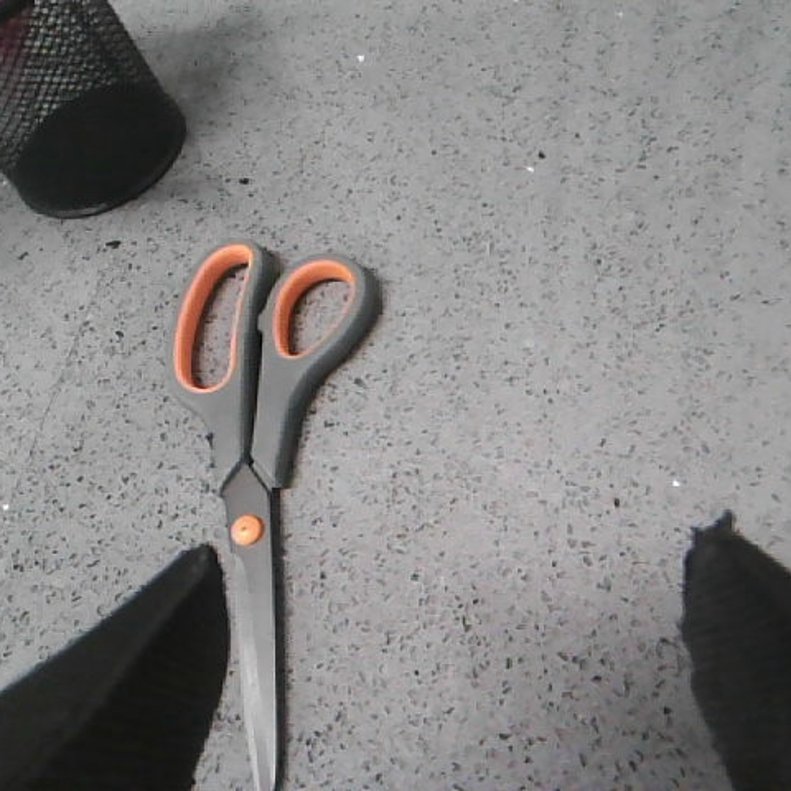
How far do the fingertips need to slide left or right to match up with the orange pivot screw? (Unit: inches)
2.7 to the left
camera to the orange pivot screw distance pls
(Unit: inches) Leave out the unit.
10.4
